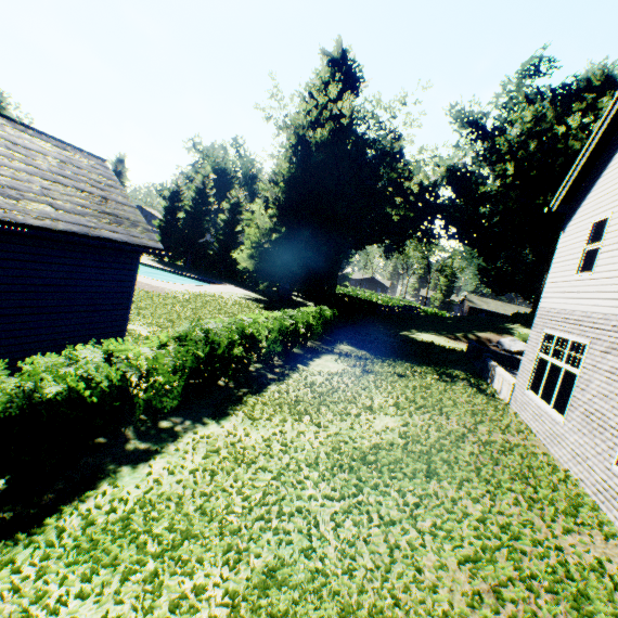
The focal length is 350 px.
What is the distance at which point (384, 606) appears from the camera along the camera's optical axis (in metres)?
3.67

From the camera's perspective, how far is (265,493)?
205 inches

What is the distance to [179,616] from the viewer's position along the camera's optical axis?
3377 mm

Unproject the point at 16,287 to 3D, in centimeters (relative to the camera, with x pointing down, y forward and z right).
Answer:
(-44, 730, -608)

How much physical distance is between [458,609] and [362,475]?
241 centimetres

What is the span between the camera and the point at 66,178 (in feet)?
29.3

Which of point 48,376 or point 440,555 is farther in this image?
point 48,376

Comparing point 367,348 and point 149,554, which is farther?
point 367,348

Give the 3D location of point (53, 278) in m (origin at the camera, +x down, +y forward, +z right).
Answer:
(-0.71, 7.98, -5.81)

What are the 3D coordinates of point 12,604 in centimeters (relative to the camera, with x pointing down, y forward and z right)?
(275, 329, -275)

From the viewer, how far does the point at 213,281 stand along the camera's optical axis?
39526mm

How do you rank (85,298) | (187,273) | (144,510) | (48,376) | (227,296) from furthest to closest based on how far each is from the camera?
1. (187,273)
2. (227,296)
3. (85,298)
4. (48,376)
5. (144,510)

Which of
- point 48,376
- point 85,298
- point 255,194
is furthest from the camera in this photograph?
point 255,194

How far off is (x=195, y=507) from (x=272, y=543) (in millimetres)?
1197

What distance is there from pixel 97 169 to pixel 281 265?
2237 cm

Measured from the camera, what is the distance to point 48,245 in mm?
7669

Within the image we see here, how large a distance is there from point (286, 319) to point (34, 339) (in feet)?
27.4

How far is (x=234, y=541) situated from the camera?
4255 millimetres

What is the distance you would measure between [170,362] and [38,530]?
3539 mm

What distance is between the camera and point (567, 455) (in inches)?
300

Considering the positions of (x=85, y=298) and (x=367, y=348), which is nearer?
(x=85, y=298)

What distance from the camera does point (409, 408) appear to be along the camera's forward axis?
9787 mm

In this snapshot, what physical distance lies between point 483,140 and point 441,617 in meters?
50.7
